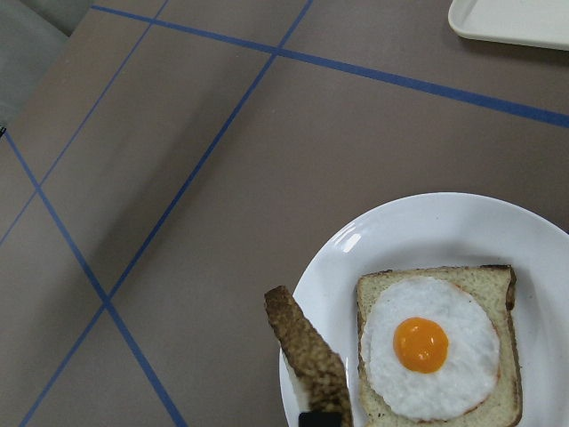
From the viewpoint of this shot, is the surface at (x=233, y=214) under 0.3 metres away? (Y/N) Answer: N
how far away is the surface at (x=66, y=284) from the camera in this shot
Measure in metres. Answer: 0.613 metres
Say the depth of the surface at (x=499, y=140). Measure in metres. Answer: 0.326 metres
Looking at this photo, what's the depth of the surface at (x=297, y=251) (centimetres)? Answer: 39.6 centimetres
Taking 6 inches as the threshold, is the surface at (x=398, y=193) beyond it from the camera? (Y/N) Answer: Y
